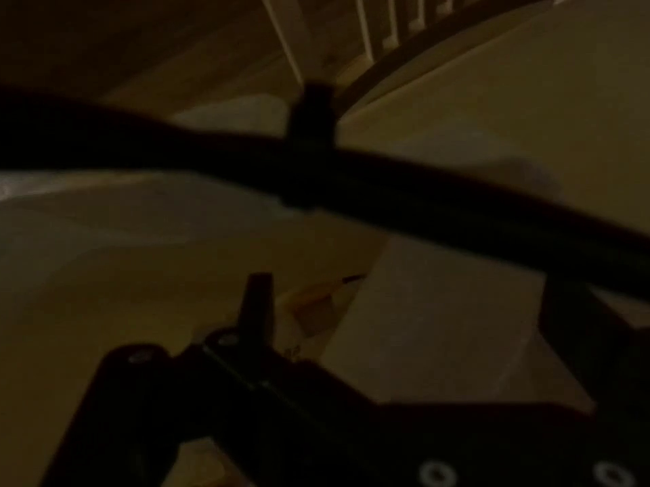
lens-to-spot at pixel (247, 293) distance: 14 centimeters.
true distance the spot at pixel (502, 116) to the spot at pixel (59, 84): 174 centimeters.
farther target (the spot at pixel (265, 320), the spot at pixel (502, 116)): The spot at pixel (502, 116).
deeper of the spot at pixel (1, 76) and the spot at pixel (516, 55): The spot at pixel (1, 76).
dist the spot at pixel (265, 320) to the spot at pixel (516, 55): 47 centimeters.
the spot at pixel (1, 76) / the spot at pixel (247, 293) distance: 213 centimeters.
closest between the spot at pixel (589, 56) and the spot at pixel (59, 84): The spot at pixel (589, 56).
